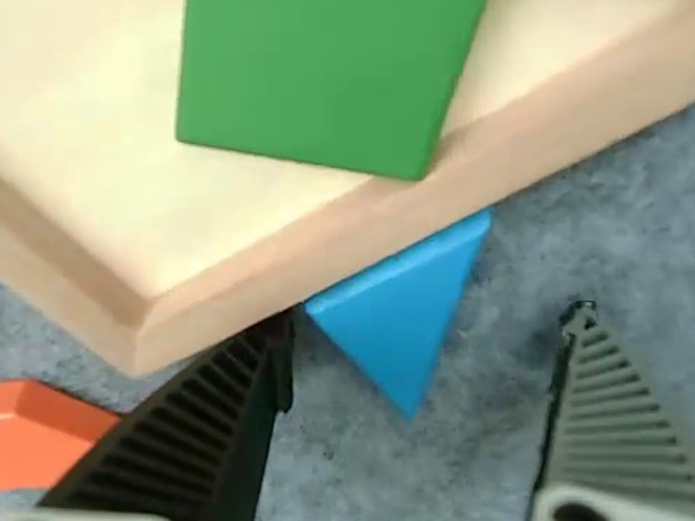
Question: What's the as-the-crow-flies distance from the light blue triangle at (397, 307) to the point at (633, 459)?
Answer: 4.0 cm

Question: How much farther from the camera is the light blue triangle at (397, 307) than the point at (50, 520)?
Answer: 3.4 cm

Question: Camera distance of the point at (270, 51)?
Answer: 7.9 cm

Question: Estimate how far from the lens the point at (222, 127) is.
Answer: 8.5 cm

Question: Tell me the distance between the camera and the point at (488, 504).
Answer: 15.7 cm

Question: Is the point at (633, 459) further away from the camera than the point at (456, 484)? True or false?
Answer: false

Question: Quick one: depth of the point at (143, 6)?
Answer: 8.2 cm

